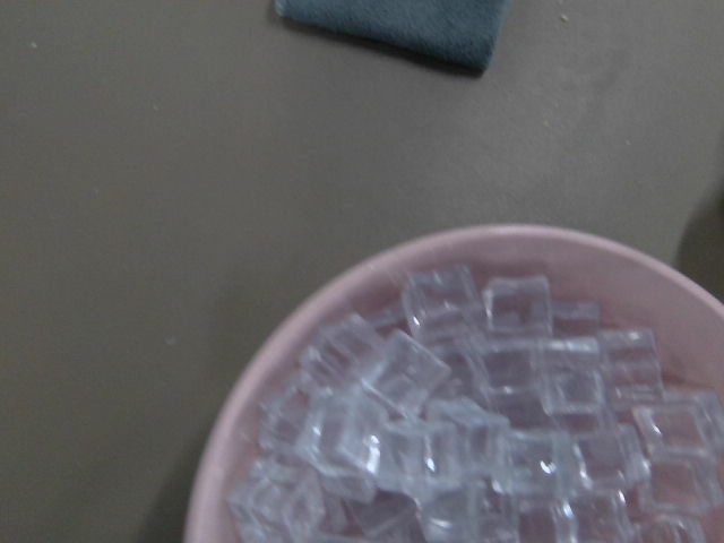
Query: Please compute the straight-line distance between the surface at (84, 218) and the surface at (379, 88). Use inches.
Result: I'd say 6.6 in.
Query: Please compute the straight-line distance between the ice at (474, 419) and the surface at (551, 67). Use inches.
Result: I'd say 8.3 in.
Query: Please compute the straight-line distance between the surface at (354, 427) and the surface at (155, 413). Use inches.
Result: I'd say 4.8 in.
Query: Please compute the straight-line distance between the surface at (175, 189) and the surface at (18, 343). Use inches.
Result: I'd say 4.1 in.
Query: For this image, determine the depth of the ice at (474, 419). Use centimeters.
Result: 18.5 cm, roughly.
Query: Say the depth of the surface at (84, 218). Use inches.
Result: Roughly 10.3 in.
